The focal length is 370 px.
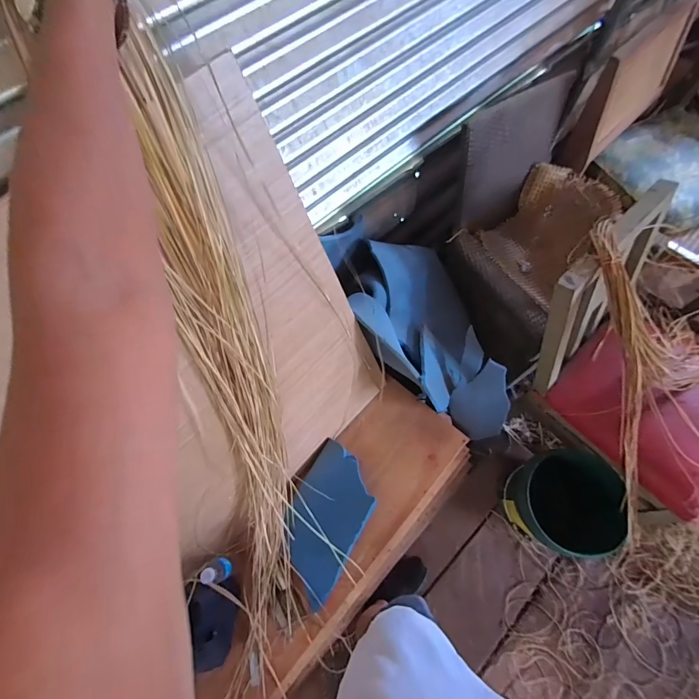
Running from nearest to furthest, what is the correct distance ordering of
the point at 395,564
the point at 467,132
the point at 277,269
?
the point at 277,269, the point at 467,132, the point at 395,564

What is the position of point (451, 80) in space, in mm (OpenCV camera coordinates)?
(260, -687, 938)

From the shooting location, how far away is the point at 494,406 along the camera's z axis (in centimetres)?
109.9

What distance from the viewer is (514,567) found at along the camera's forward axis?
126.7cm

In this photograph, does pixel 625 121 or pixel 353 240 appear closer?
pixel 353 240

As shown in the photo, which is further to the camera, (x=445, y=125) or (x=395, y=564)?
(x=395, y=564)

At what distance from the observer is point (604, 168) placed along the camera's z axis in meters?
1.256

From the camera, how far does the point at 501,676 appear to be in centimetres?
115.9

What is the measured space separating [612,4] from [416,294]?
45.07 inches

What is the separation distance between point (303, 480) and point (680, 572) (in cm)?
127.3

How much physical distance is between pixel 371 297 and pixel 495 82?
748 mm

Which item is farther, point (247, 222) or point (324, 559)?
point (324, 559)

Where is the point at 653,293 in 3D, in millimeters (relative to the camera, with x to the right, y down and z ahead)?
(1062, -194, 1285)

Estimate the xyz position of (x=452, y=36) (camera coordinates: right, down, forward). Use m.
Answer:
(0.236, -0.712, 0.837)

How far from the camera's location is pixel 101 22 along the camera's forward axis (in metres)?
0.263

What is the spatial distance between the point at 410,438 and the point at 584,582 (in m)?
0.804

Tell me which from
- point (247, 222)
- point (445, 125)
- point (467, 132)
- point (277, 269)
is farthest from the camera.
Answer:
point (445, 125)

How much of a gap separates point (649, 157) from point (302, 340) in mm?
1316

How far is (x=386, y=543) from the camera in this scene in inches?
41.79

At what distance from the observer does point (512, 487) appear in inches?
44.82

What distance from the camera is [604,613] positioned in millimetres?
1202

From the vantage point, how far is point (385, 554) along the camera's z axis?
3.511ft

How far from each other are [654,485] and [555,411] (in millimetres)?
290
